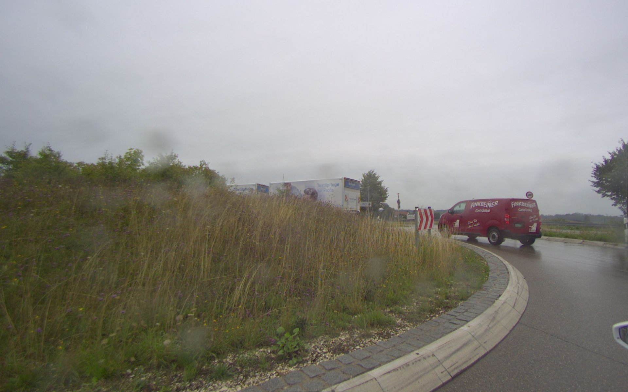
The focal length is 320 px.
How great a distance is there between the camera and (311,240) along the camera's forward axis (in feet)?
23.0

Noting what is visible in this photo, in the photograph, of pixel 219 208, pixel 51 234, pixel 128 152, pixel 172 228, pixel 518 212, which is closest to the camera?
pixel 51 234

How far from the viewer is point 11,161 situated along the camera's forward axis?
1026 centimetres

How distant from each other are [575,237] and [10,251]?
20064 millimetres

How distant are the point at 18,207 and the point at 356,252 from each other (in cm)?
620

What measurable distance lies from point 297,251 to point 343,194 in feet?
55.0

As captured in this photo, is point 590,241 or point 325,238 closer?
point 325,238

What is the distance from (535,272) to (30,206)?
33.7 ft

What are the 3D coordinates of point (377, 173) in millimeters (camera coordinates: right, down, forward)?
(7769, -3006, 40578)

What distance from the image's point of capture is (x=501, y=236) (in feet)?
42.8

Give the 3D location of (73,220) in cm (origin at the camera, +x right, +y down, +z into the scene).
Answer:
(-420, 37, 557)

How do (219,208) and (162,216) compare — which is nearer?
(162,216)

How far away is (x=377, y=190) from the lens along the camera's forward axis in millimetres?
39248

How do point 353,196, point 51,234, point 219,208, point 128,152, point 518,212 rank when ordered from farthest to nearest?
point 353,196 > point 518,212 > point 128,152 > point 219,208 > point 51,234

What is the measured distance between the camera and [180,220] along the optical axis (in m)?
6.26

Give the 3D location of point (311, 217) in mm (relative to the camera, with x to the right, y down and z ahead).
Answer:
(-125, 500, 8660)

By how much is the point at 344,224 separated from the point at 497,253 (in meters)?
4.81

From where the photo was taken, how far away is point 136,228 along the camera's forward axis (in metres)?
5.54

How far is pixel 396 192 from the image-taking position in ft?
117

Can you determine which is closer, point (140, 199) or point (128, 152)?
point (140, 199)

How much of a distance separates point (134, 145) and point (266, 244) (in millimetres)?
8916

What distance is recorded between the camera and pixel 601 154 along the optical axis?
878 inches

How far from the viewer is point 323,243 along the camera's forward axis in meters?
6.87
